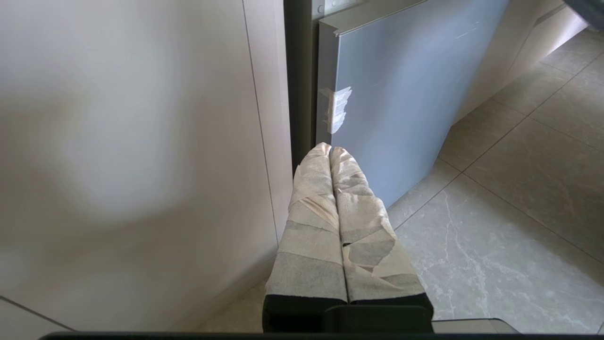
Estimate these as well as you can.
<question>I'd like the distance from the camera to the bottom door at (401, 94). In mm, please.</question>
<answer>665 mm.</answer>
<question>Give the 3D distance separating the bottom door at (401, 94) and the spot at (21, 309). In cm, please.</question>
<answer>75.6 cm.</answer>
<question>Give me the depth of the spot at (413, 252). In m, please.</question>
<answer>1.046 m.</answer>
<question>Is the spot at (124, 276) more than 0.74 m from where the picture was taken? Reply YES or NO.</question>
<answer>NO.</answer>
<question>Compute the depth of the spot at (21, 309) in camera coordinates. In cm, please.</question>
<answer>45.7 cm.</answer>
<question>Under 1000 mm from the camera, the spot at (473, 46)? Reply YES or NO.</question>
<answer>YES.</answer>
